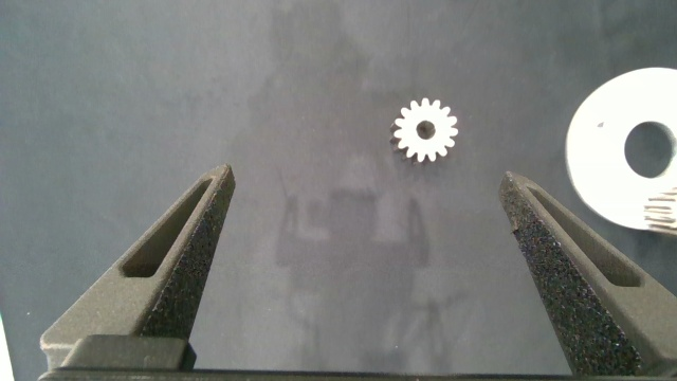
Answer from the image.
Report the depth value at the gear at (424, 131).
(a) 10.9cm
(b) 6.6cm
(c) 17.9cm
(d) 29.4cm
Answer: d
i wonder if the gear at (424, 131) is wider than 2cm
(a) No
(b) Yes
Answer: b
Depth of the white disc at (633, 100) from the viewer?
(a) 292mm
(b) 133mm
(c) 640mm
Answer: a
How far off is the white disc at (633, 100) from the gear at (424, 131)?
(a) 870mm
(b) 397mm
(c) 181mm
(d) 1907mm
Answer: c
